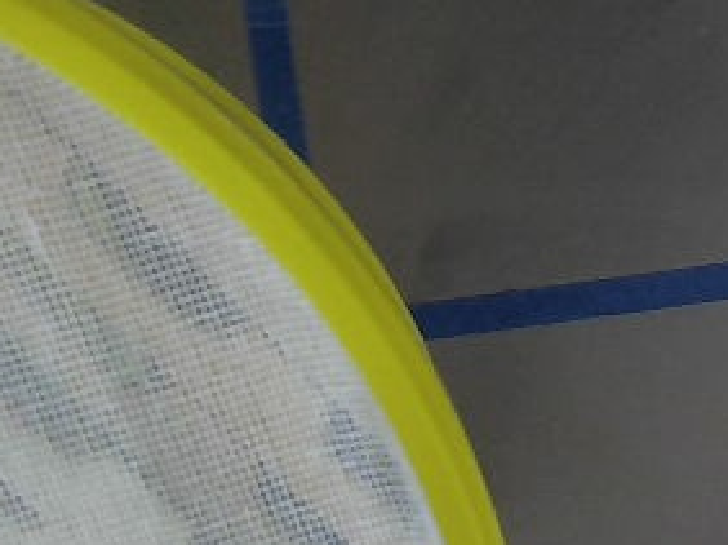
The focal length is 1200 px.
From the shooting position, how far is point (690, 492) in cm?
31.9

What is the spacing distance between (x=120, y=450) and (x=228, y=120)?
7.8cm

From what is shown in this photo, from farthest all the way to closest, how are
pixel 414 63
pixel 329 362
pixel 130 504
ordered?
1. pixel 414 63
2. pixel 130 504
3. pixel 329 362

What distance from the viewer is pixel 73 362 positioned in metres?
0.194

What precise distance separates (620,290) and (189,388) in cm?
15.2

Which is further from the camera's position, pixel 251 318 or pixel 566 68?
pixel 566 68

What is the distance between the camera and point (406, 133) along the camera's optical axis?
293 mm

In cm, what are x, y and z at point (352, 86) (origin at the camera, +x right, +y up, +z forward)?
(-0.3, 4.4, 29.0)

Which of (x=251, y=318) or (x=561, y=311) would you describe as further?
(x=561, y=311)

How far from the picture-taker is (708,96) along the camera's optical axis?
0.297 meters

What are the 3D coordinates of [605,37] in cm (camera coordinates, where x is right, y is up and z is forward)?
(5.9, 5.7, 29.2)

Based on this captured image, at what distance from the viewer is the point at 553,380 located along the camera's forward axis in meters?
0.310

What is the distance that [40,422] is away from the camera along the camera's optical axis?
0.653 feet

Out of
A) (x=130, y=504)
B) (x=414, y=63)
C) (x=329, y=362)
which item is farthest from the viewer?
(x=414, y=63)

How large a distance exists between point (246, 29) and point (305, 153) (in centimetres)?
3.2

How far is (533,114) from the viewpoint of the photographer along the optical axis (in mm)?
295

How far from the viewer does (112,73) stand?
0.130 m

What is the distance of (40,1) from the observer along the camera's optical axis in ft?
0.432

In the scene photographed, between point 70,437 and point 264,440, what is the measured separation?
0.037 metres

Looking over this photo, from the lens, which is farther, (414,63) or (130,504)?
(414,63)

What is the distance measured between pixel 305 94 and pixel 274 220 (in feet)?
0.515

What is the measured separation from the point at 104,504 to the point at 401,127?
13.1 cm

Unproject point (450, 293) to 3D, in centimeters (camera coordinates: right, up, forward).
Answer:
(2.2, -0.5, 30.3)
